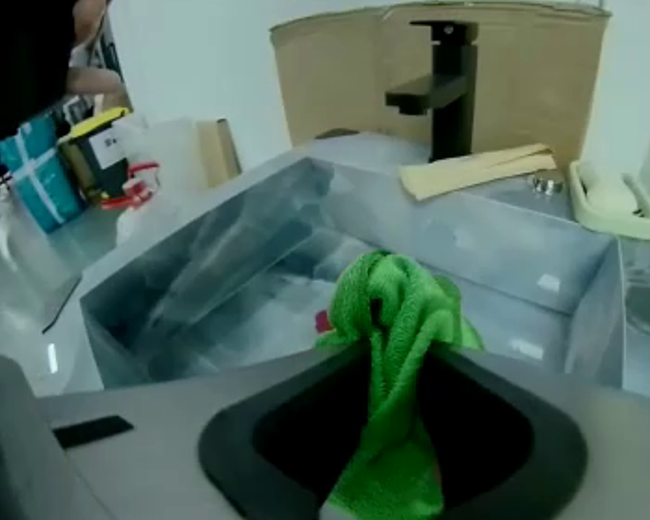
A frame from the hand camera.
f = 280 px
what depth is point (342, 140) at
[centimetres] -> 43.8
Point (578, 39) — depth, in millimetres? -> 161
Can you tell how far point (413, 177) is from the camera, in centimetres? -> 27.4
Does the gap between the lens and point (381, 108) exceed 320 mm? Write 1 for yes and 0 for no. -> 1
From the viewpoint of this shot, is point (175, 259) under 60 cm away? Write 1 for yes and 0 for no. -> 1
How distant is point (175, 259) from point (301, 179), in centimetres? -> 20.5
